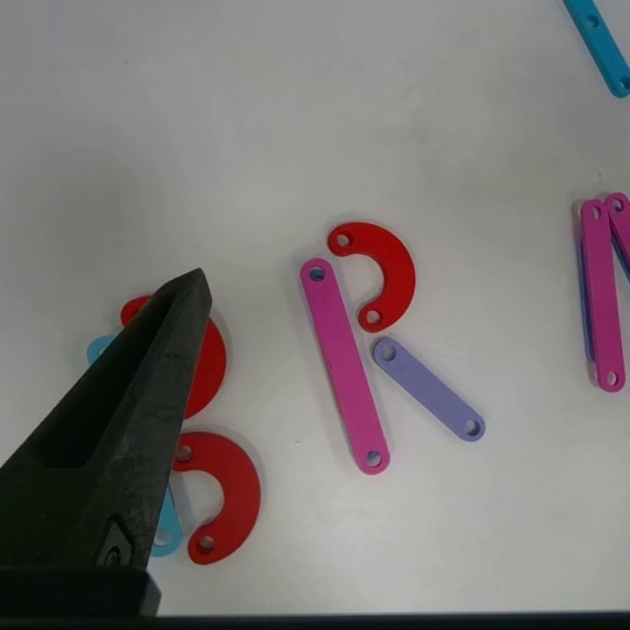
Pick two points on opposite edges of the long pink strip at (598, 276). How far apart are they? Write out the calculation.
Physical span ≈ 13.0 cm
Endpoints: (591, 199), (609, 391)
Apparent span = √((609 − 591)² + (391 − 199)²) = 193 px
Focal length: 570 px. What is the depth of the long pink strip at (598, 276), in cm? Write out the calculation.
Distance = focal length × physical span / apparent span = 570 × 13.0 / 193 = 38.4 cm
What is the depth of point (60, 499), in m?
0.072
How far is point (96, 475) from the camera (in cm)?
7.6
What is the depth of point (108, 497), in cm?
7.7
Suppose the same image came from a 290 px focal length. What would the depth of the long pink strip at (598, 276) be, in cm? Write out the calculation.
Distance = focal length × physical span / apparent span = 290 × 13.0 / 193 = 19.5 cm
